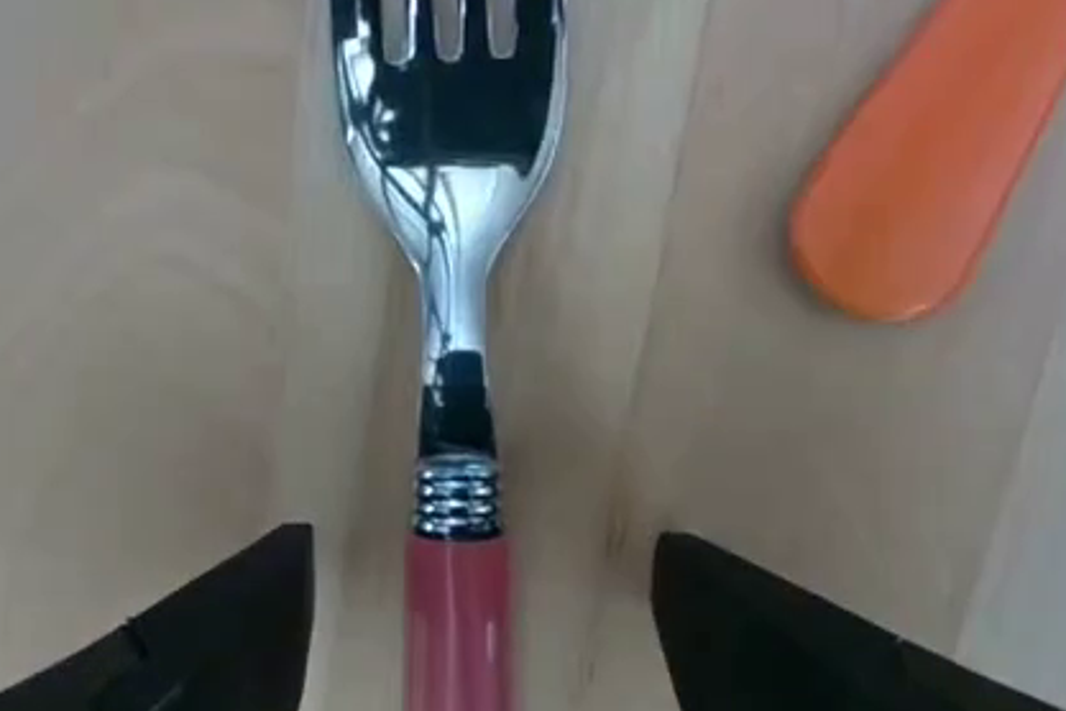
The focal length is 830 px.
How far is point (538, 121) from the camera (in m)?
0.089
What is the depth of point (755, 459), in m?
0.099
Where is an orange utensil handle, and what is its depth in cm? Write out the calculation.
Position in the image: (939, 134)
Endpoints: (878, 80), (1029, 156)
Size in pixels = sqrt((1029 - 878)^2 + (156 - 80)^2) = 169 px
True size: about 1.8 cm
Depth = focal length * true size / size in pixels = 830 * 1.8 / 169 = 8.8 cm
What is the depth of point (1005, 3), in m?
0.086
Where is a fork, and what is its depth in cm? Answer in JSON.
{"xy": [451, 290], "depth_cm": 9.3}
